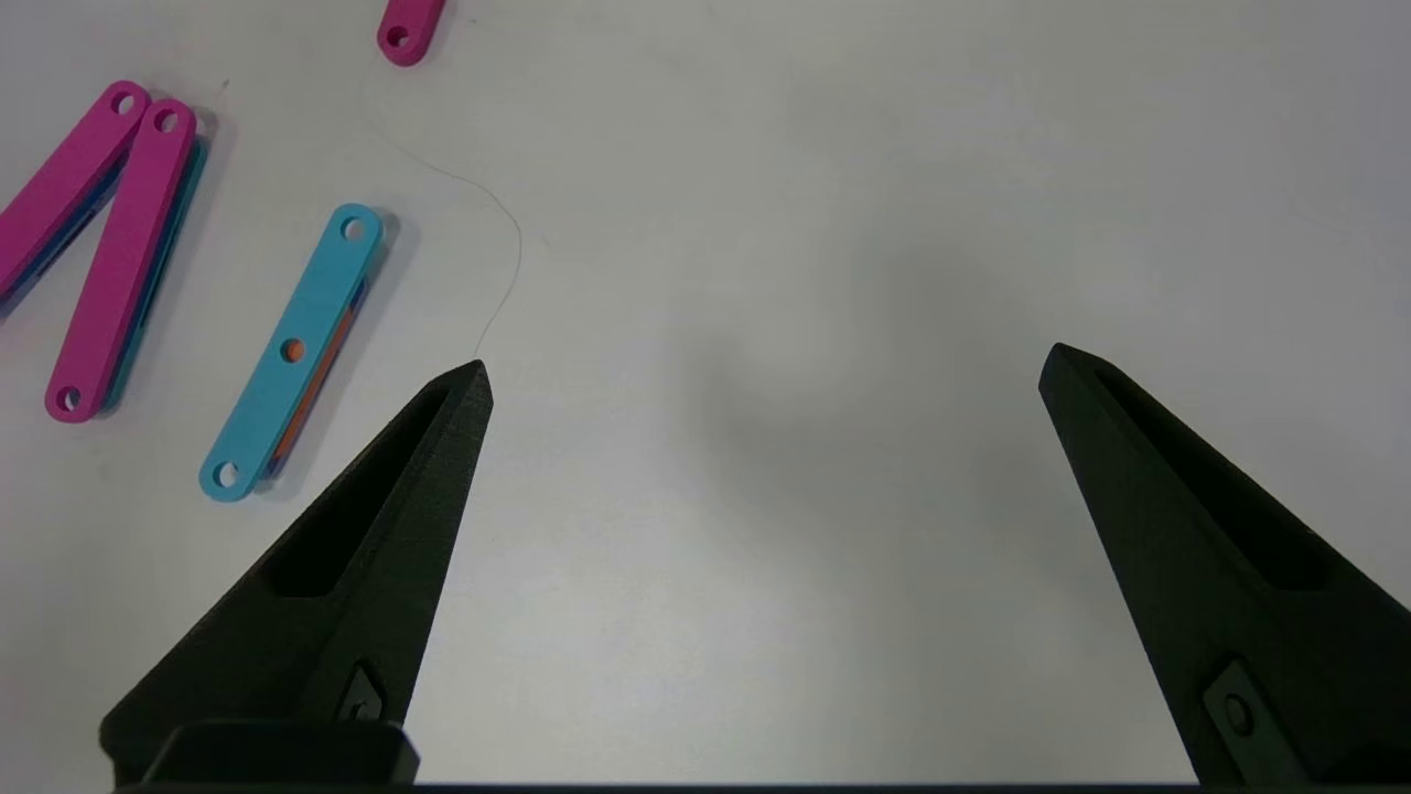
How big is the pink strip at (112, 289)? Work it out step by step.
Actual span: about 12.8 cm
Endpoints: (66, 421), (178, 102)
Span in pixels = sqrt((178 - 66)^2 + (421 - 102)^2) = 338 px
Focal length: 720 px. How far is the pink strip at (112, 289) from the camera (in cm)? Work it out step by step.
Distance from the camera = focal length * actual span / span in pixels = 720 * 12.8 / 338 = 27.3 cm
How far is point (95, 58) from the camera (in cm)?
29.4
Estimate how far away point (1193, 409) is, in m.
0.251
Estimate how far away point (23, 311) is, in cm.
28.3
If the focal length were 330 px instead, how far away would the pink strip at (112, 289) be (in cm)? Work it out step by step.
Distance from the camera = focal length * actual span / span in pixels = 330 * 12.8 / 338 = 12.5 cm
